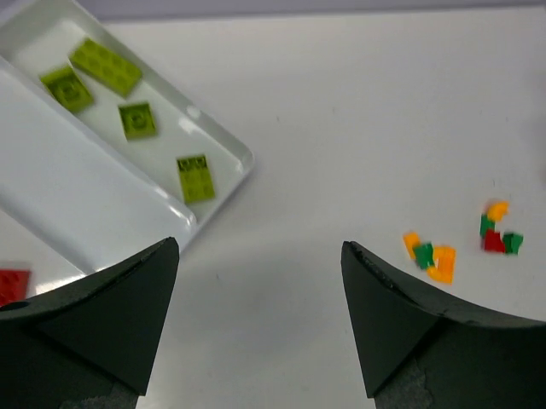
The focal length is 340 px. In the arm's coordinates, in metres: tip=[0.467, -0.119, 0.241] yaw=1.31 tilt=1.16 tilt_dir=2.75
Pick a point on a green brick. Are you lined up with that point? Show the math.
Green brick: pixel (91, 57)
Spot straight below the gripper: (209, 274)
Offset right in the picture ≈ -0.138 m
Offset up in the picture ≈ 0.217 m
Picture right, in the arm's axes = (cos(yaw), sin(yaw)) = (cos(1.31), sin(1.31)) = (0.258, 0.966)
Picture up, in the arm's axes = (-sin(yaw), cos(yaw)) = (-0.966, 0.258)
Move = offset right * picture right + offset up * picture up = -0.138 * (0.258, 0.966) + 0.217 * (-0.966, 0.258) = (-0.245, -0.077) m
Target = tip + move = (0.467, -0.119) + (-0.245, -0.077) = (0.222, -0.196) m
Distance to move = sqrt((-0.245)^2 + (-0.077)^2) = 0.257 m
Lined up (within 0.02 m)? 0.257 >= 0.02, so no
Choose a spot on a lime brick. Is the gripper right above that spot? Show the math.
Lime brick: pixel (198, 187)
Spot straight below the gripper: (209, 274)
Offset right in the picture ≈ -0.018 m
Offset up in the picture ≈ 0.087 m
Picture right, in the arm's axes = (cos(yaw), sin(yaw)) = (cos(1.31), sin(1.31)) = (0.258, 0.966)
Picture up, in the arm's axes = (-sin(yaw), cos(yaw)) = (-0.966, 0.258)
Move = offset right * picture right + offset up * picture up = -0.018 * (0.258, 0.966) + 0.087 * (-0.966, 0.258) = (-0.089, 0.005) m
Target = tip + move = (0.467, -0.119) + (-0.089, 0.005) = (0.378, -0.114) m
Distance to move = sqrt((-0.089)^2 + 0.005^2) = 0.089 m
Lined up (within 0.02 m)? 0.089 >= 0.02, so no
